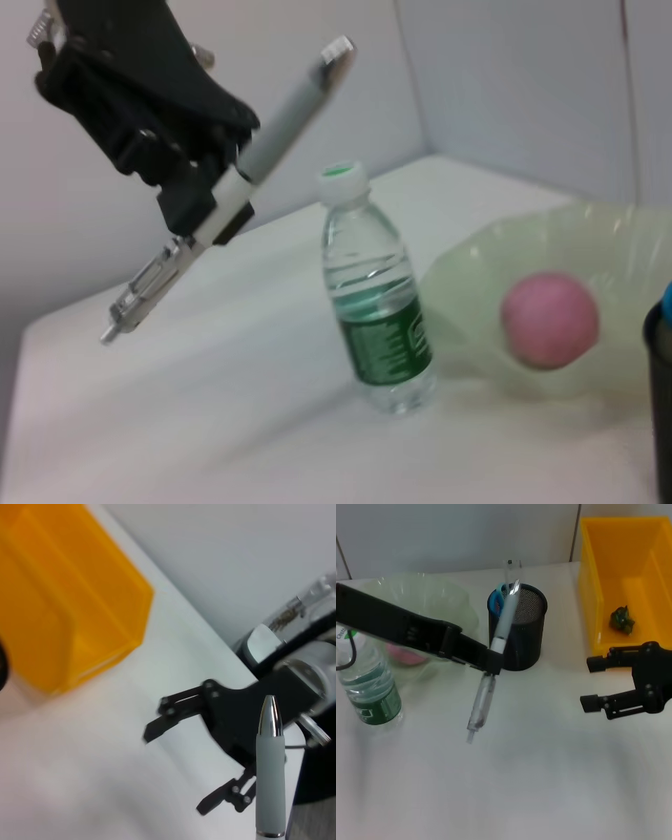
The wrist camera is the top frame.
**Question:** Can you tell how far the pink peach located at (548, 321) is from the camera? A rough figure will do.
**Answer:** 17 inches

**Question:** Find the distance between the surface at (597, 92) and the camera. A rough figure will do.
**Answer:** 23 inches

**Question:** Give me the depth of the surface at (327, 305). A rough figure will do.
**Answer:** 25 inches

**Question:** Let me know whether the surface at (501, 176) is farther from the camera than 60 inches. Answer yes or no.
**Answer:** no

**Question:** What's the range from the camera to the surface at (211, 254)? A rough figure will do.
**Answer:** 33 inches

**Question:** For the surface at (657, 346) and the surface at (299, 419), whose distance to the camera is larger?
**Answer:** the surface at (299, 419)

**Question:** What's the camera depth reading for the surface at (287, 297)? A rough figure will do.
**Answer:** 26 inches

